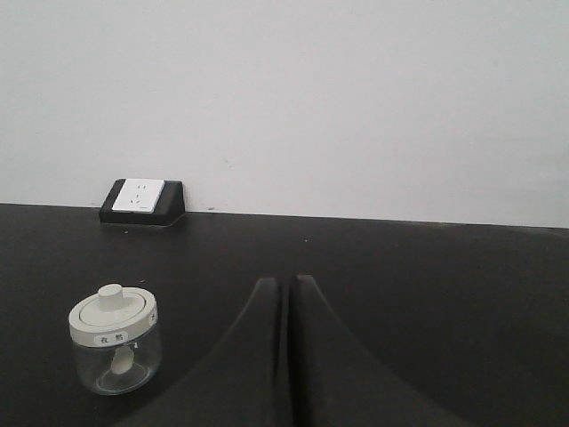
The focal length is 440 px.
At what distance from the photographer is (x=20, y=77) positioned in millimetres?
920

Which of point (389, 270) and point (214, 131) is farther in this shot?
point (214, 131)

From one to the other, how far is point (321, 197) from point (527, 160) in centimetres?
38.2

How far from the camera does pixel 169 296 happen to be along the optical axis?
61.1cm

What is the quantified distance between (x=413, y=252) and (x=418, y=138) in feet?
0.732

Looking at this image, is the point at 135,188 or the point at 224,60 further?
the point at 135,188

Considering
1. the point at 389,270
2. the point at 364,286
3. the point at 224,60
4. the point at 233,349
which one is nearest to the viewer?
the point at 233,349

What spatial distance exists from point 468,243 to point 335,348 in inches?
29.62

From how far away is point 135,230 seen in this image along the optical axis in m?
0.849

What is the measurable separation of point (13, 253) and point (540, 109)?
94.1cm

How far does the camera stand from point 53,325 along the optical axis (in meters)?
0.552

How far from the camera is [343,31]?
2.562 ft

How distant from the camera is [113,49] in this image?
34.06 inches

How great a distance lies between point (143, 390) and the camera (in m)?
0.439

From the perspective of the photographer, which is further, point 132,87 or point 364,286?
point 132,87

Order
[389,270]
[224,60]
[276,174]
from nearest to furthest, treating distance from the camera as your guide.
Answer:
[389,270] → [224,60] → [276,174]

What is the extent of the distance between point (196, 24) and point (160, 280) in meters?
0.474

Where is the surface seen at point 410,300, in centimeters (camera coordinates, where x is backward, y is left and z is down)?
(-59.4, -17.1, 13.8)

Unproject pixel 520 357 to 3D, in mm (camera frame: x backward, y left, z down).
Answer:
(-480, -257, 173)

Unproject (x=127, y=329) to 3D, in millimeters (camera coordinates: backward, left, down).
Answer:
(-409, 144, 122)

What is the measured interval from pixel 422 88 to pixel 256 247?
0.410 metres

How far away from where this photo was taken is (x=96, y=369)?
0.415 metres

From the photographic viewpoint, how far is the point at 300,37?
797 mm
